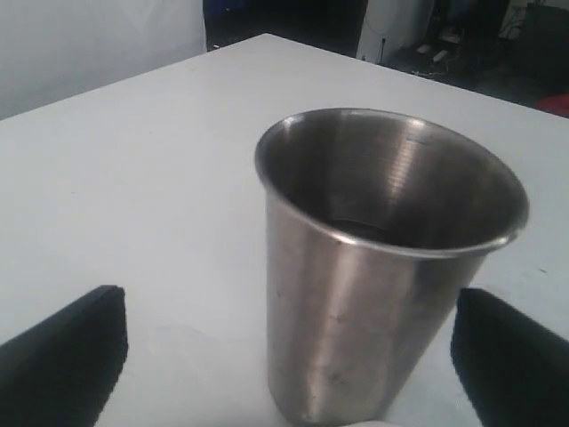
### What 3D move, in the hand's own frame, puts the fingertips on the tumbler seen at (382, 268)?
right 1.0 in, up 0.5 in, back 0.0 in

